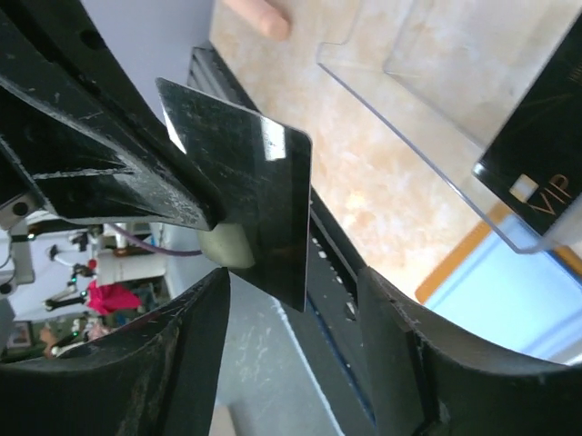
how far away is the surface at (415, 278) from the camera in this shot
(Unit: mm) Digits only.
297

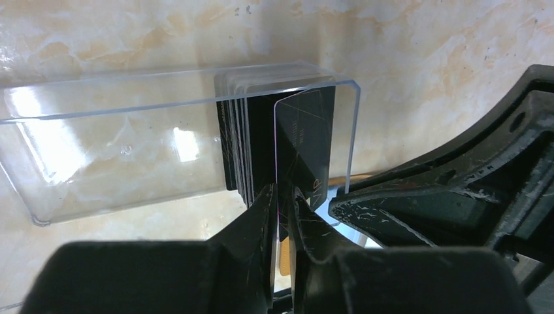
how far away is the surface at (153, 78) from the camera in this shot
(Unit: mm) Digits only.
168

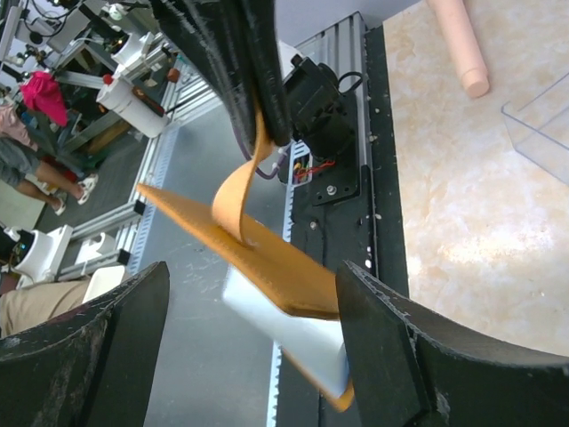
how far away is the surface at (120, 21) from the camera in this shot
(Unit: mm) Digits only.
1284

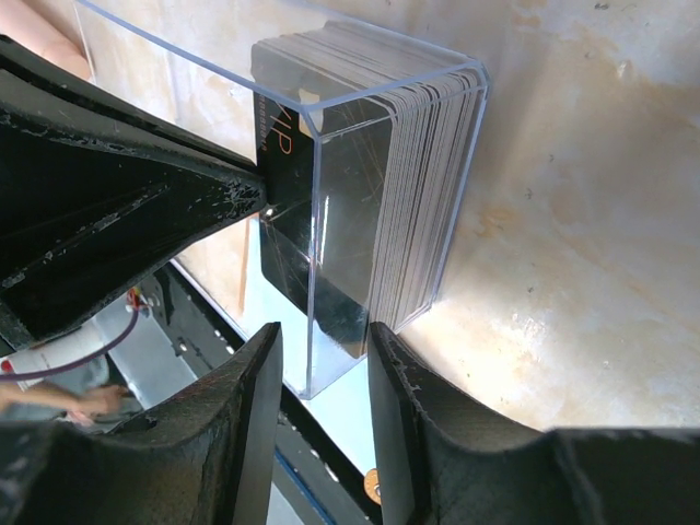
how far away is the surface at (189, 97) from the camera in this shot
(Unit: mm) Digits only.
257

